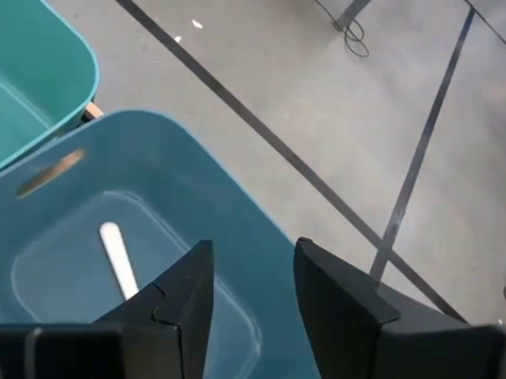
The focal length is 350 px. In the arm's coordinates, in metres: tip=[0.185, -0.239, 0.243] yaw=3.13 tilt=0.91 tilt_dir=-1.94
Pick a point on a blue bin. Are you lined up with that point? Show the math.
Blue bin: at (22, 263)
Going straight down, the gripper lands at: (122, 325)
Offset right in the picture ≈ -0.091 m
Offset up in the picture ≈ 0.045 m
Picture right, in the arm's axes = (cos(yaw), sin(yaw)) = (cos(3.13), sin(3.13)) = (-1.000, 0.012)
Picture up, in the arm's axes = (-sin(yaw), cos(yaw)) = (-0.012, -1.000)
Move = offset right · picture right + offset up · picture up = -0.091 · (-1.000, 0.012) + 0.045 · (-0.012, -1.000) = (0.090, -0.046) m
Goal = tip + move = (0.185, -0.239) + (0.090, -0.046) = (0.275, -0.285) m
Distance to move = √(0.090² + (-0.046)²) = 0.101 m
Lined up (within 0.02 m)? 0.101 ≥ 0.02, so no
